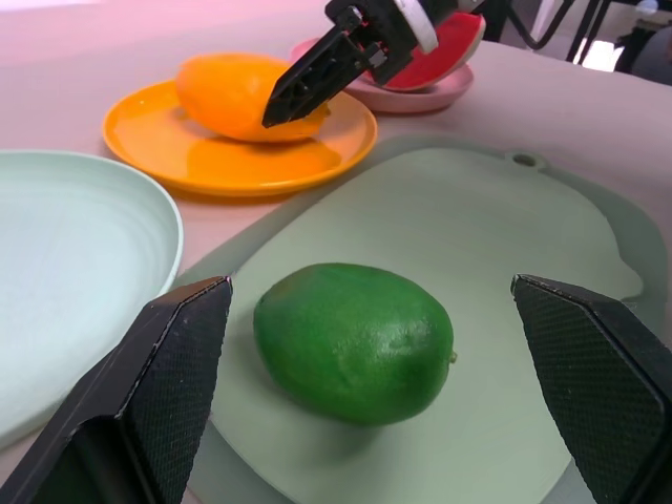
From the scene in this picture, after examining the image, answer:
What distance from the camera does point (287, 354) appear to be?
0.134 meters

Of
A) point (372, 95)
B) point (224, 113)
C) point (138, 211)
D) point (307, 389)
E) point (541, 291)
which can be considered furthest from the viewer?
point (372, 95)

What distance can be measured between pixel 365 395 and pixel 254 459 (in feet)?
0.153

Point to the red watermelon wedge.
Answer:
(447, 50)

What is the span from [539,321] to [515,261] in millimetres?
149

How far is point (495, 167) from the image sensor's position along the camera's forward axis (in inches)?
12.31

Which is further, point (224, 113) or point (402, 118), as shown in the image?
point (402, 118)

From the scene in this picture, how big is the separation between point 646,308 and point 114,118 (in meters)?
0.353

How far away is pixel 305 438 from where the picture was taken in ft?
0.475

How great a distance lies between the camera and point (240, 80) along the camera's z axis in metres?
0.281

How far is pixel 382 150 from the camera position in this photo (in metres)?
0.321

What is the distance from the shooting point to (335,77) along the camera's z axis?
0.261 meters

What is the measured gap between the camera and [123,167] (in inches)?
9.36

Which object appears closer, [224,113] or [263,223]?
[263,223]

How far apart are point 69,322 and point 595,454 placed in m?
0.191

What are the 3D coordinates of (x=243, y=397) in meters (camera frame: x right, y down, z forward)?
(-0.035, 0.054, 0.156)

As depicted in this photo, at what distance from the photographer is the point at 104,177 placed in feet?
0.793

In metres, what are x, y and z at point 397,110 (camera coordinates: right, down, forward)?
(0.056, -0.132, 0.382)
